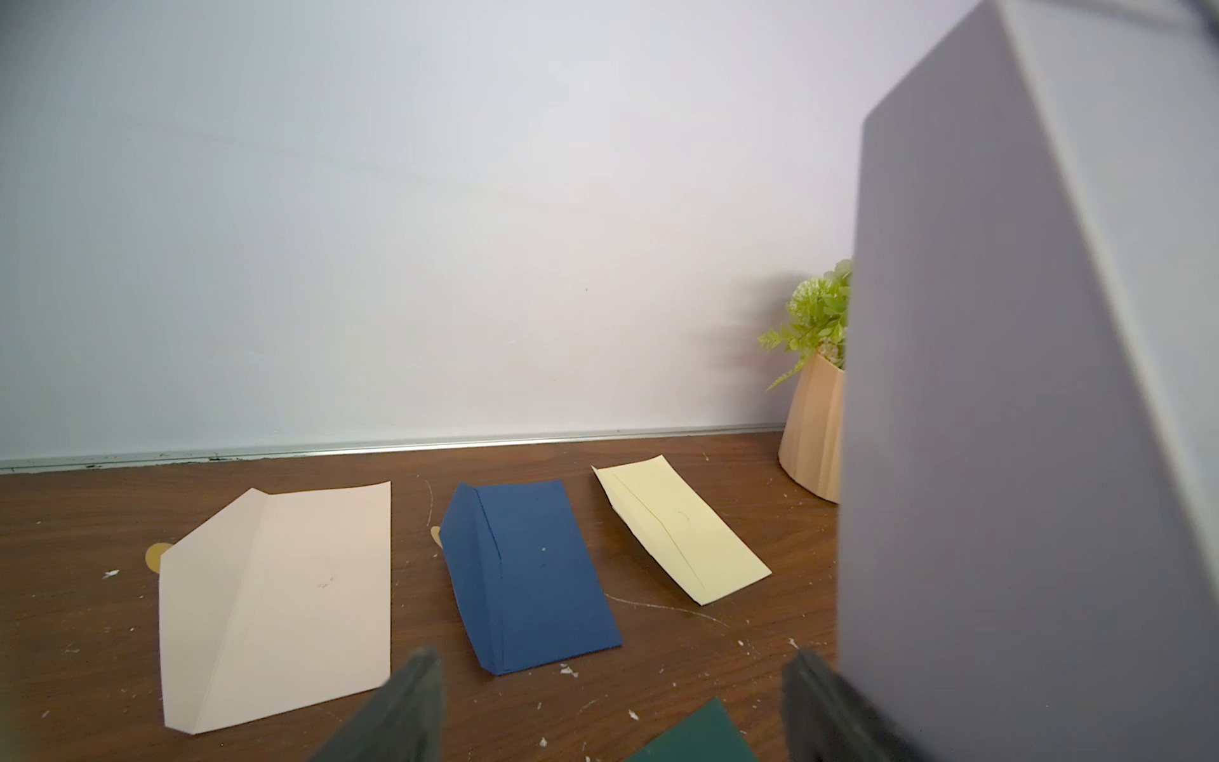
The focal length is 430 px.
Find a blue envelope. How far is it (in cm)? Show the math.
Location: (527, 585)
Edges: (453, 587), (587, 552)
Size in pixels = sqrt((587 - 453)**2 + (587 - 552)**2) = 138 px
True size ~ 13.6 cm
Depth = focal length * true size / size in pixels = 430 * 13.6 / 138 = 42.4 cm
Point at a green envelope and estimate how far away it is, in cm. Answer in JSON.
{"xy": [705, 739], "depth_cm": 32.8}
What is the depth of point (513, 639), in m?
0.360
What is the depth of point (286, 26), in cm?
34.9
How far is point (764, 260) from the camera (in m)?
0.627
